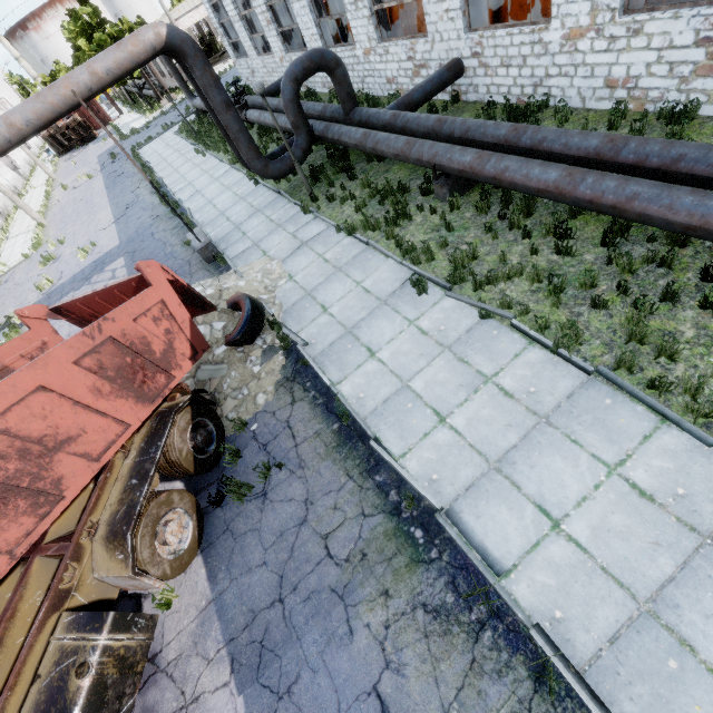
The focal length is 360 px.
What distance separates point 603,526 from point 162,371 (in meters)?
6.47

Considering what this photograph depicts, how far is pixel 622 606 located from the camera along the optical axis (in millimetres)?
3746

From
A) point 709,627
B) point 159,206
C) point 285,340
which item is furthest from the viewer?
point 159,206

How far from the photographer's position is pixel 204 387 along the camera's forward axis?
7988 mm

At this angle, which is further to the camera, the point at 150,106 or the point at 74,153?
the point at 74,153

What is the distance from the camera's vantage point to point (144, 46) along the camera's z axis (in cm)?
862

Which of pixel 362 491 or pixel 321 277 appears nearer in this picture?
pixel 362 491

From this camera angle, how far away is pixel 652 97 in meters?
8.02

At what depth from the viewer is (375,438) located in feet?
19.2

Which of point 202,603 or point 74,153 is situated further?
point 74,153

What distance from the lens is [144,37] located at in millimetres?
8562

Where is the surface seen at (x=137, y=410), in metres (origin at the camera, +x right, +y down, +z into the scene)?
(-3.16, 0.78, 5.14)

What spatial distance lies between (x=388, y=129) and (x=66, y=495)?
1160cm

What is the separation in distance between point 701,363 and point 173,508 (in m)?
7.89

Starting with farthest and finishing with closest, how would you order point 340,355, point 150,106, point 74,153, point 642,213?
point 74,153, point 150,106, point 340,355, point 642,213

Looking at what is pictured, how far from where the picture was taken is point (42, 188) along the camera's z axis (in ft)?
118

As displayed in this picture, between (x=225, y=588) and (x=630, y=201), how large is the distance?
8486 mm

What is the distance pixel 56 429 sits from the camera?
414 cm

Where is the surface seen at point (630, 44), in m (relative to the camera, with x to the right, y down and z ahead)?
(5.93, -6.78, 7.73)

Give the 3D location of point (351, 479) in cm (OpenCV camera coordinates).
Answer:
(-8, 196, 568)

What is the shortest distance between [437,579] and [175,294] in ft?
19.8

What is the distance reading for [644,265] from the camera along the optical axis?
598 centimetres

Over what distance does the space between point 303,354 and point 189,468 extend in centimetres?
300
